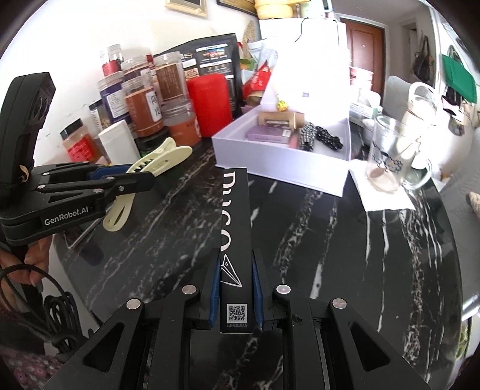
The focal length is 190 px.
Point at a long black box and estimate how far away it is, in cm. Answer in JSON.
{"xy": [235, 228], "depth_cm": 11.2}
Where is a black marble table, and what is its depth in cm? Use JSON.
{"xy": [345, 240], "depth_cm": 19.2}
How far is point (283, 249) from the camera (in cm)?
19.9
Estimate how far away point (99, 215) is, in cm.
9.9
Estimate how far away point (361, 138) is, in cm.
36.7
